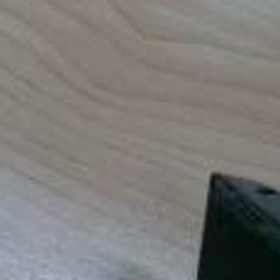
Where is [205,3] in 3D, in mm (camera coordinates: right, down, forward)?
(19, -42, 179)

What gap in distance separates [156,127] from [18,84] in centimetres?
3.9

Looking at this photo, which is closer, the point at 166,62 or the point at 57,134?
the point at 57,134

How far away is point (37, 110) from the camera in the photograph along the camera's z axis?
0.140 meters

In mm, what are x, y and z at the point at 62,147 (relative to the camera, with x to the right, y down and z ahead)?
(-20, 2, 137)

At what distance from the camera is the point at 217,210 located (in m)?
0.094

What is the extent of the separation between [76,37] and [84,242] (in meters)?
0.064

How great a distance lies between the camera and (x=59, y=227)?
4.91 inches

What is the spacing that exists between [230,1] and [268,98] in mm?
37

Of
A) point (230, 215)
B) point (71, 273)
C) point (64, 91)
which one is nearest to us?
point (230, 215)

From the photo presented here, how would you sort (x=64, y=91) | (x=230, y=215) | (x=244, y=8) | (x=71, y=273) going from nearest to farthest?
(x=230, y=215), (x=71, y=273), (x=64, y=91), (x=244, y=8)

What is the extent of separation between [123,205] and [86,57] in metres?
0.047

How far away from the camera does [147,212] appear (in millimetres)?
133

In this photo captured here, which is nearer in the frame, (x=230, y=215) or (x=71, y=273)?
(x=230, y=215)

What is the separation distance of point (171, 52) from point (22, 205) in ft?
0.220

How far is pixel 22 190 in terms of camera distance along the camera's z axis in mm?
127

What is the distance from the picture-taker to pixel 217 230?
9.5 centimetres

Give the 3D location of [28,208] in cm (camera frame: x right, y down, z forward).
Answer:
(-2.7, 1.6, 12.5)

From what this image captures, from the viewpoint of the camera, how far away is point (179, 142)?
0.147 metres

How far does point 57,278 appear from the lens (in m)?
0.118

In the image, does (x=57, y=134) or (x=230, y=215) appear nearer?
(x=230, y=215)

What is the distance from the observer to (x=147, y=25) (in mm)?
167
